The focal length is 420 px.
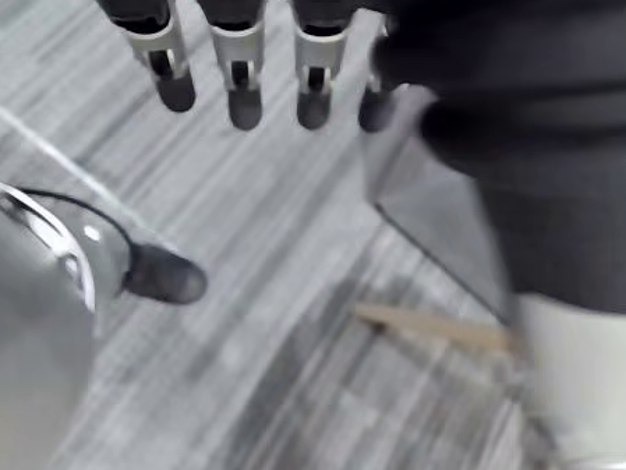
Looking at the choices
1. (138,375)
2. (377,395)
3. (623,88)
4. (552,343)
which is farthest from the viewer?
(377,395)

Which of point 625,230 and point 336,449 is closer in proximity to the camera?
point 625,230

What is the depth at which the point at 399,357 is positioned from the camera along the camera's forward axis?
2.364 ft

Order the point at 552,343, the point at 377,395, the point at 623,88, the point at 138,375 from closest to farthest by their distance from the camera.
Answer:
the point at 623,88 → the point at 552,343 → the point at 138,375 → the point at 377,395

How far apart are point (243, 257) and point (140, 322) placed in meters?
0.167

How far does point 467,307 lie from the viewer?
79.7 cm

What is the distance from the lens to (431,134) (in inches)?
3.35

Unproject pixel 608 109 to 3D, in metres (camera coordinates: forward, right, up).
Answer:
(0.067, 0.044, 0.019)

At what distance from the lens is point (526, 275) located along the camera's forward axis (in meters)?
0.101

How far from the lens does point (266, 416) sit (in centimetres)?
61.4

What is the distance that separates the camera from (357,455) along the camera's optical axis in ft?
2.200

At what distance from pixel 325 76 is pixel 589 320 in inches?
4.38

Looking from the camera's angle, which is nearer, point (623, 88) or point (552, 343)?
point (623, 88)

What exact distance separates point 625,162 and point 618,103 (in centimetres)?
1.0

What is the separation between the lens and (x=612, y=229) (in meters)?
0.081

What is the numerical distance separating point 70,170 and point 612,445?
0.582m

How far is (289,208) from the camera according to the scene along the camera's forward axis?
25.96 inches

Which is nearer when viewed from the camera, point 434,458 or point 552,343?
point 552,343

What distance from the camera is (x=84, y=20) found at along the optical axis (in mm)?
550

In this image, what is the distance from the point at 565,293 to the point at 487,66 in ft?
0.187

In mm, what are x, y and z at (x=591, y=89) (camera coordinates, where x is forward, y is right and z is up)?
(65, 41, 21)

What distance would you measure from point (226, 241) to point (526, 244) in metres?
0.544

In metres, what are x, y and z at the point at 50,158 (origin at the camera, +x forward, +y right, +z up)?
(0.518, -0.339, 0.099)
